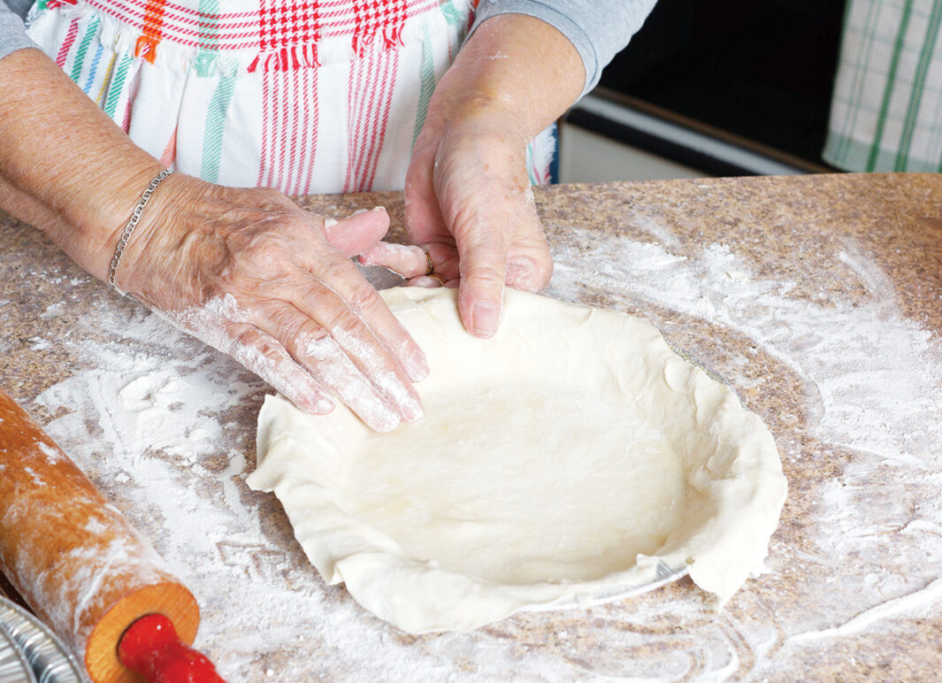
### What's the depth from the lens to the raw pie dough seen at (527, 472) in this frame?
67.3 cm

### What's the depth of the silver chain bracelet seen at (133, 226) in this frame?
71.4 cm

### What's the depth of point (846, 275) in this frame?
82.2 cm

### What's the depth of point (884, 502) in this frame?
66.8 cm

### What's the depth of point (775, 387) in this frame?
73.8 cm

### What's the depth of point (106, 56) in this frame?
83.4 cm

